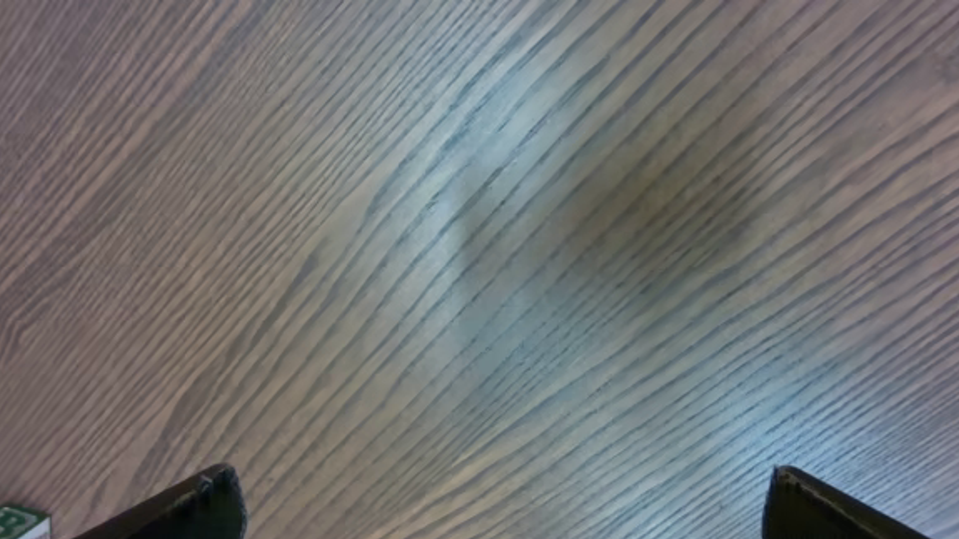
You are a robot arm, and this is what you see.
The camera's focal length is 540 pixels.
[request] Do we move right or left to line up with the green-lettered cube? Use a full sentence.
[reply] To center on the green-lettered cube, the arm must translate left.
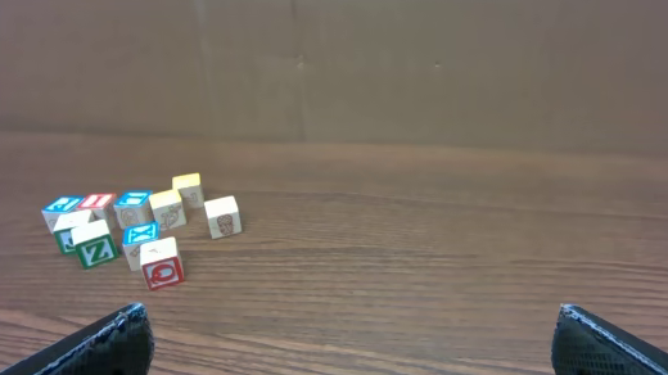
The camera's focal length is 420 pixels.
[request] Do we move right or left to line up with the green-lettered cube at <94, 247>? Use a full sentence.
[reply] To center on the green-lettered cube at <94, 247>, the arm must translate left.
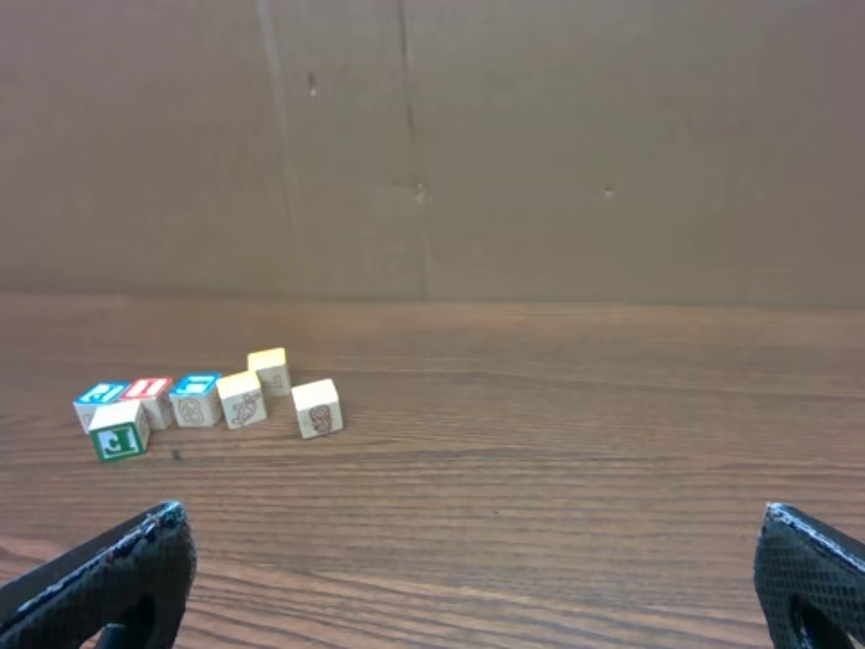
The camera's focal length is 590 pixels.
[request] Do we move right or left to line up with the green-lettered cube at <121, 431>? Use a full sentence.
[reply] To center on the green-lettered cube at <121, 431>, the arm must translate left.
